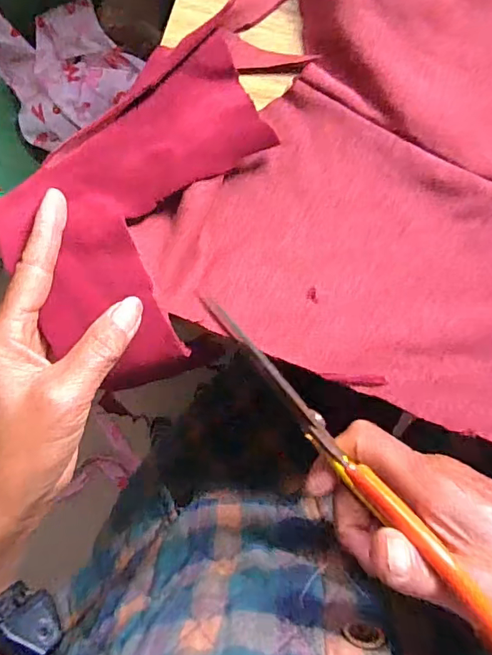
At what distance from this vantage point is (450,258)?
0.303m

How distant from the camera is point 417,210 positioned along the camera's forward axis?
301mm

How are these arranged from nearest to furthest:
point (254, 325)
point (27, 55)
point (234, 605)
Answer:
1. point (234, 605)
2. point (254, 325)
3. point (27, 55)

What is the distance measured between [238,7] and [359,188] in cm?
12.8

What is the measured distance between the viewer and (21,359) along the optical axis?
0.769 feet

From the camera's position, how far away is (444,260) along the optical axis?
303 mm

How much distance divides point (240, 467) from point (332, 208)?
0.923 ft

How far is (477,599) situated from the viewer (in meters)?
0.203

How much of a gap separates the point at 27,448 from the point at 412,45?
304 millimetres

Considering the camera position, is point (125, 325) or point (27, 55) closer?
point (125, 325)

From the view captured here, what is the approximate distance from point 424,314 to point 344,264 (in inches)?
2.11

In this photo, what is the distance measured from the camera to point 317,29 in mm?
290

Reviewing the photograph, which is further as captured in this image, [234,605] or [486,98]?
[486,98]

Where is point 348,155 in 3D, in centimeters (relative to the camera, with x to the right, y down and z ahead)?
(5.8, -10.2, 29.6)

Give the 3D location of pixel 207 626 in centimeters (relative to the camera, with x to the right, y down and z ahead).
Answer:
(-1.9, 13.6, 23.1)

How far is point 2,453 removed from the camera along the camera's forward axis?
0.227 metres

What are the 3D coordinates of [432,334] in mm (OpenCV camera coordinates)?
(103, 3, 300)

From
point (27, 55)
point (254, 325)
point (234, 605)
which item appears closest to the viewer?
point (234, 605)

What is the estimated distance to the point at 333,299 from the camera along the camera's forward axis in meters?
0.297

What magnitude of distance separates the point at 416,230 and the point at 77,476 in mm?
888

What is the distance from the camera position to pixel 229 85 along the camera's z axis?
0.279m

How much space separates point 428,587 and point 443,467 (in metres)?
0.066

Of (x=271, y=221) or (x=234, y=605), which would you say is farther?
(x=271, y=221)
